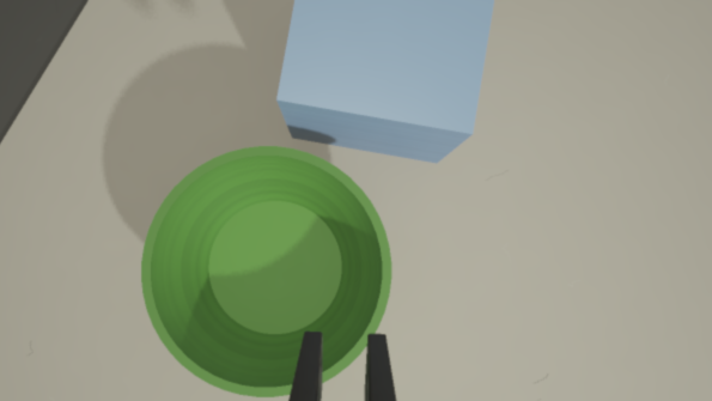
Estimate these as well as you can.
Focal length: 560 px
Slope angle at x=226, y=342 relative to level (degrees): 62 degrees
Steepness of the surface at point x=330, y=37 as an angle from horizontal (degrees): 0 degrees
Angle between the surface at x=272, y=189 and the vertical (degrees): 29 degrees
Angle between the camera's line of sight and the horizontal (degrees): 85 degrees
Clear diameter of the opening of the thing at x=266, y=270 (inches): 3.0 inches
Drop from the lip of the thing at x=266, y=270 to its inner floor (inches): 1.0 inches
